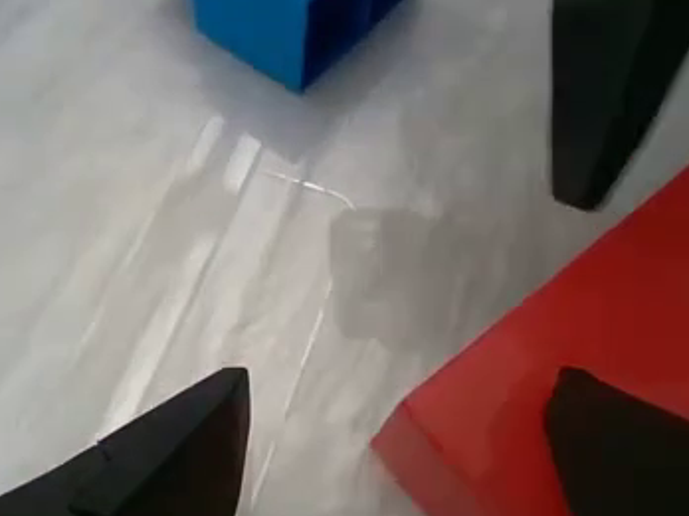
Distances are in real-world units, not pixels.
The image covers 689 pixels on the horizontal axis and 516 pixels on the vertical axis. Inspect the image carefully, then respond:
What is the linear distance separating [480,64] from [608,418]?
0.423 ft

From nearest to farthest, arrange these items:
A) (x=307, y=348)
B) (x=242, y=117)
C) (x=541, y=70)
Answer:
(x=307, y=348), (x=242, y=117), (x=541, y=70)

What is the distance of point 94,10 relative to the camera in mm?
180

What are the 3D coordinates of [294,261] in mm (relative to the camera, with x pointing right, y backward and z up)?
(-12, -149, -1)

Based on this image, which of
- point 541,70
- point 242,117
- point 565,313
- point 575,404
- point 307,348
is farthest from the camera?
point 541,70

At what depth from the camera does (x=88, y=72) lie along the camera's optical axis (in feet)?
0.555

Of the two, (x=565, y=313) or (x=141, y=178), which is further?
(x=141, y=178)

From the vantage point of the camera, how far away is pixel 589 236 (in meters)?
0.164

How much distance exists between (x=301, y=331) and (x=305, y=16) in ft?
0.241

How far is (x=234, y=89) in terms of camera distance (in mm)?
172

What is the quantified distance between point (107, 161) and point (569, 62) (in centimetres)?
10.8

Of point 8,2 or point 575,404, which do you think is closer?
point 575,404

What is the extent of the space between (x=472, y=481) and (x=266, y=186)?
8.8 centimetres

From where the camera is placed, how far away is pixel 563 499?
10.0 centimetres

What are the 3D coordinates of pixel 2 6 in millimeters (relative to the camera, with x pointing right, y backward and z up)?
(-94, -176, 69)

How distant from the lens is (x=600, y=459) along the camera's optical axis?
86 millimetres

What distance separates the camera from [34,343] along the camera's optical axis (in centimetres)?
13.2

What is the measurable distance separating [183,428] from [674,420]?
2.45 inches

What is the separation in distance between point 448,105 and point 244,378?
10.7 centimetres

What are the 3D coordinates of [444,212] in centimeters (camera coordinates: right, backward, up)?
(2.5, -16.2, 1.1)

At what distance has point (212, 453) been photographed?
0.278 ft

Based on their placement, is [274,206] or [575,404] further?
[274,206]

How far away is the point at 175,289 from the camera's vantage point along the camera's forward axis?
0.466 ft
